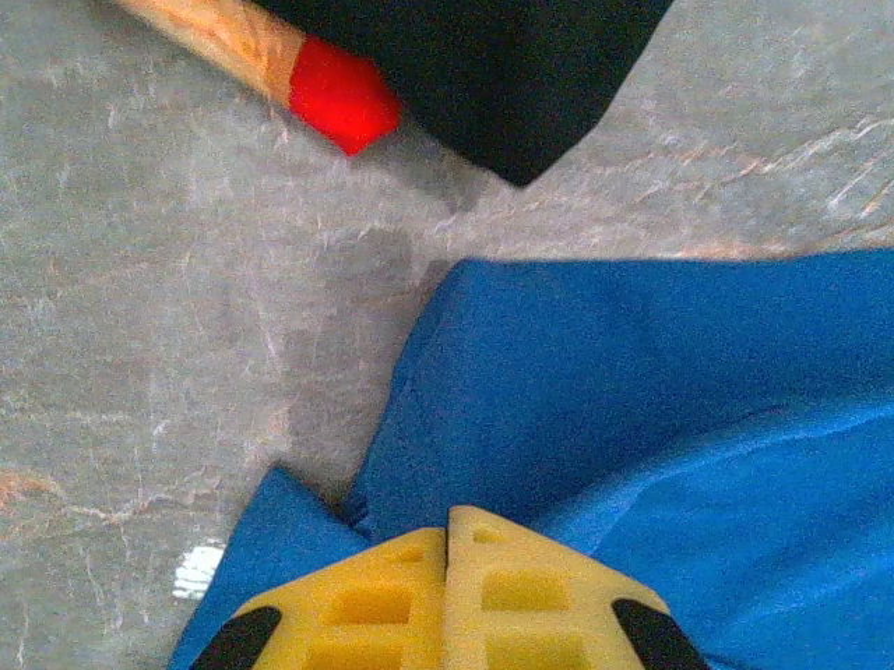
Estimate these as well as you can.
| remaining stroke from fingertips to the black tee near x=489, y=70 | 5.5 cm. |
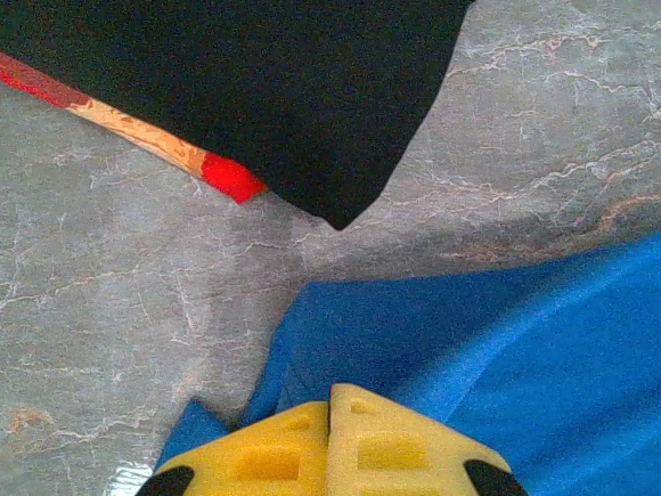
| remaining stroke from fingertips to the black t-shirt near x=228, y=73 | 8.7 cm. |
